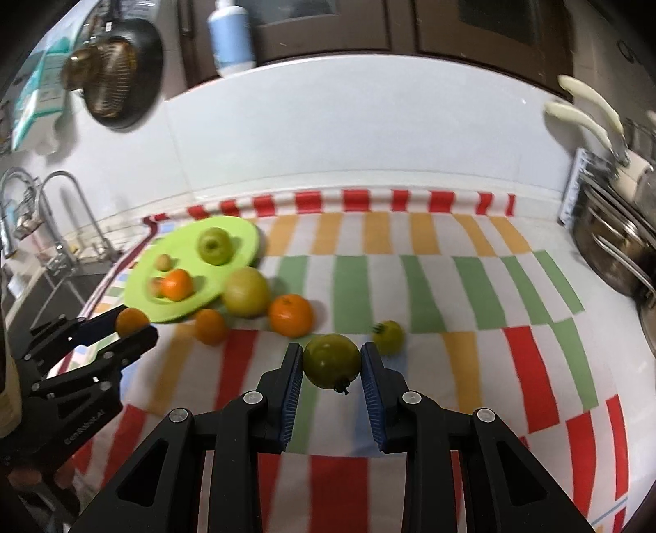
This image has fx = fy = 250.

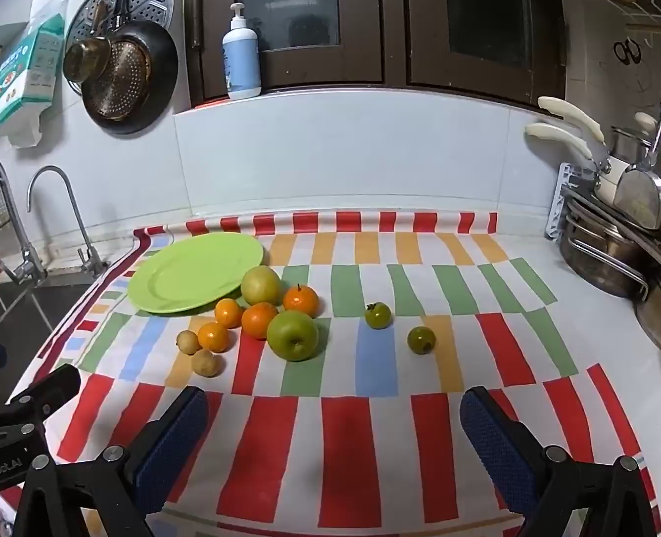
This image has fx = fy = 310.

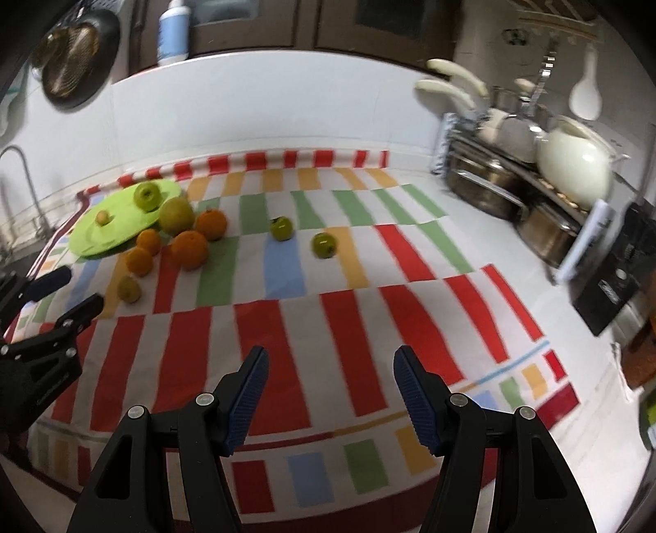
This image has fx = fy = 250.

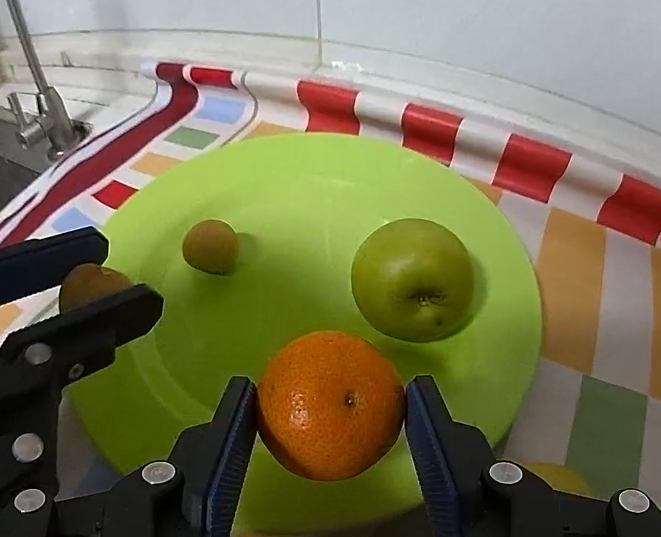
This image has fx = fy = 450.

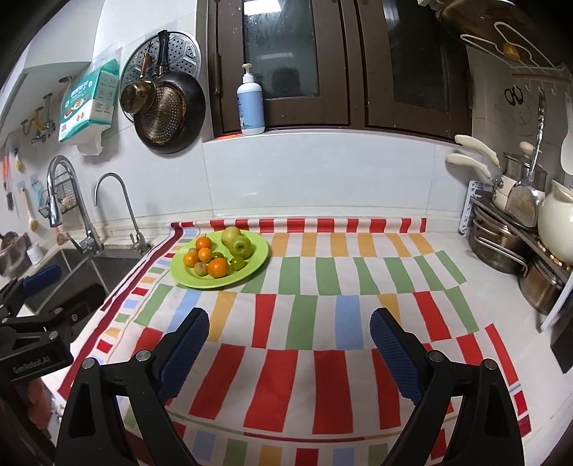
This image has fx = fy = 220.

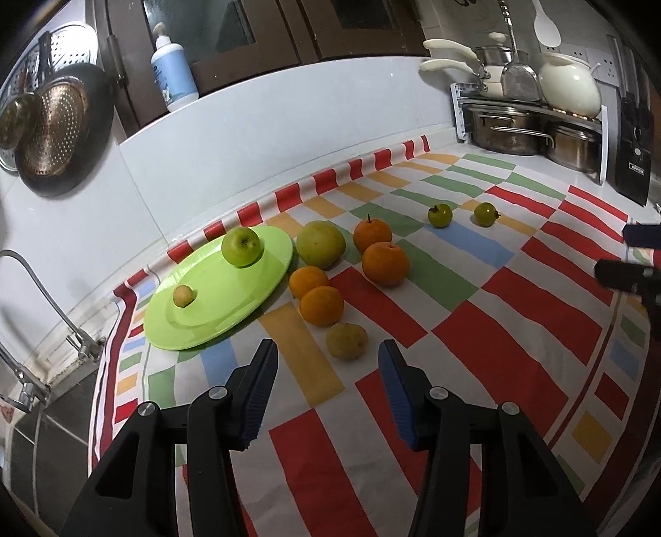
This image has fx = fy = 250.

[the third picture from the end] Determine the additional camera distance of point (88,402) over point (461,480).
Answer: approximately 3.2 in
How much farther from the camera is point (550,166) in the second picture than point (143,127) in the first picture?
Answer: 5.6 in
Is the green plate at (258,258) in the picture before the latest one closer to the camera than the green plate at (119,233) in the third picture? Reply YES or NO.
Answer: NO
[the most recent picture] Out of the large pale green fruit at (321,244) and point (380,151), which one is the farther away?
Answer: point (380,151)
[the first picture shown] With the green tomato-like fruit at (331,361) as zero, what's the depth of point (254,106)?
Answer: approximately 8.1 in
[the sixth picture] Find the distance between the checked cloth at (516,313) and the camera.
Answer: approximately 6.2 in
